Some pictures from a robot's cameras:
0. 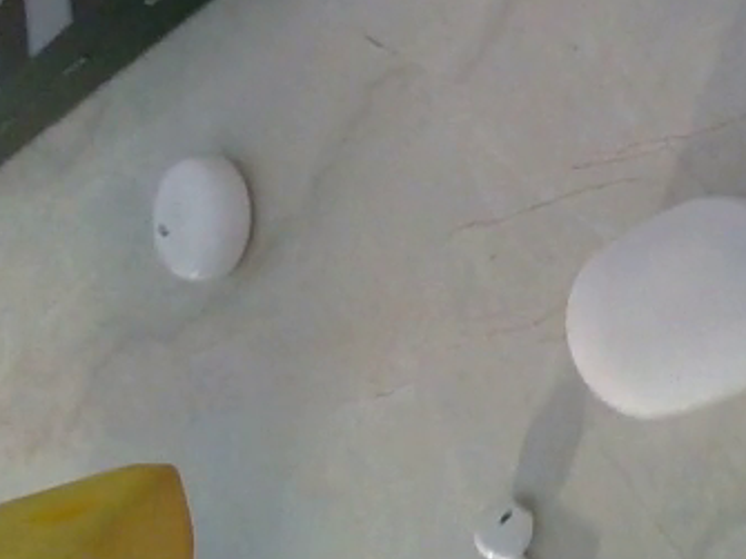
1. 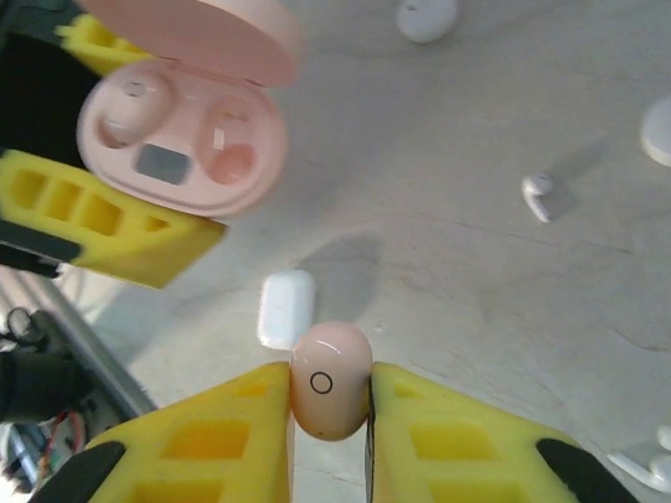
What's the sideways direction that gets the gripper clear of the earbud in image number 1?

left

